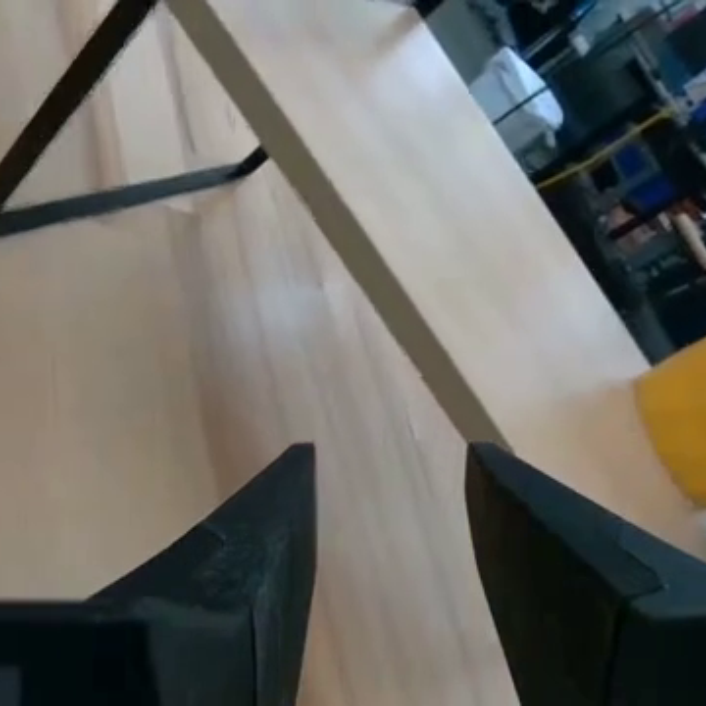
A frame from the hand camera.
To be in line with the pale wooden board at <336, 75>, the fingertips should slide 1.1cm left.
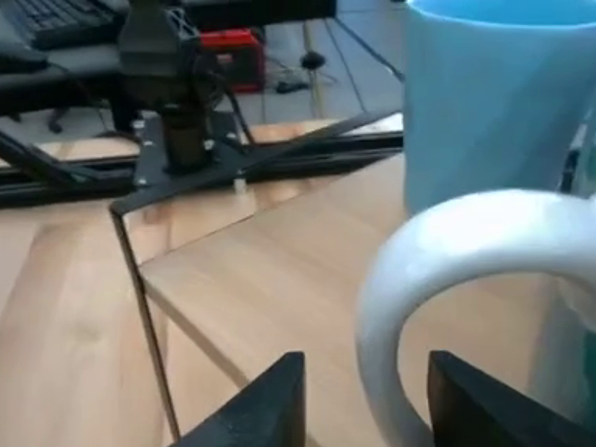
To be in line with the white handle, the fingertips should slide 1.7cm right.
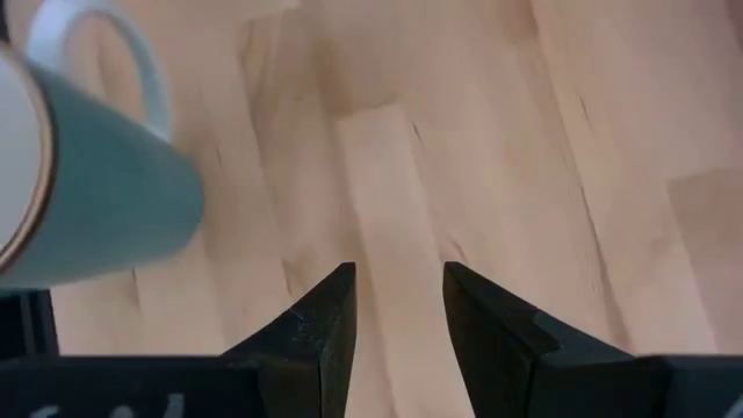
To be in line with the mug, the fingertips should slide 11.0cm left.
